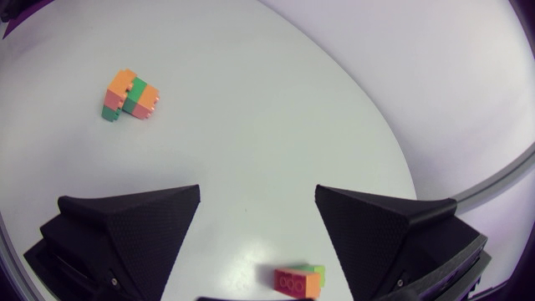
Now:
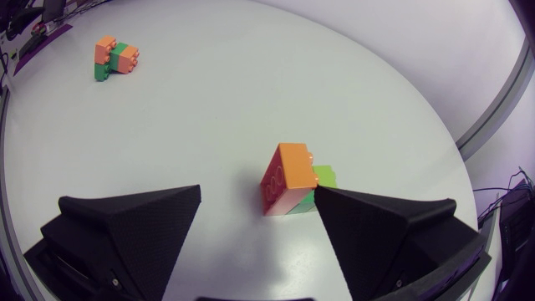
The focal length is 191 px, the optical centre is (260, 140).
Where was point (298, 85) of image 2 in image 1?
[314, 169]
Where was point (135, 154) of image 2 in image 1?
hidden
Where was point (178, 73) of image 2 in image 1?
[207, 140]
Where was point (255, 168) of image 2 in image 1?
[274, 257]
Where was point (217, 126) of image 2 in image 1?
[248, 219]
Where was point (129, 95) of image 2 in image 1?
[155, 162]
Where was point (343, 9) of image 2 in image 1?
[367, 59]
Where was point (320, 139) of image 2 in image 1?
[320, 228]
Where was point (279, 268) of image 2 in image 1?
out of view
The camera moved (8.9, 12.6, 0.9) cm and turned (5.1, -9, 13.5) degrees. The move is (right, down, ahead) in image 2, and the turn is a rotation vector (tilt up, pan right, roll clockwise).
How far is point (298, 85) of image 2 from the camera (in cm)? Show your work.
Same point in image 1: (314, 169)
Lens distortion: small
Without the rotation = (314, 169) rotated by (-5.1, 9, -13.5) degrees = (357, 171)
Disparity in y = 171 − 85 = 86 px
Pixels from centre = 171 − 140 = 31 px
Depth = (focal length × move down − pixels from centre × move ahead) ÷ disparity = (191 × 12.6 − 31 × 0.9) ÷ 86 = (2406.6 − 27.9) ÷ 86 = 2378.7 ÷ 86 = 27.7 cm
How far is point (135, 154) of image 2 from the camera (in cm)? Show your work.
Same point in image 1: hidden, so can't triangulate
Depth by eye ≈ 15.8 cm
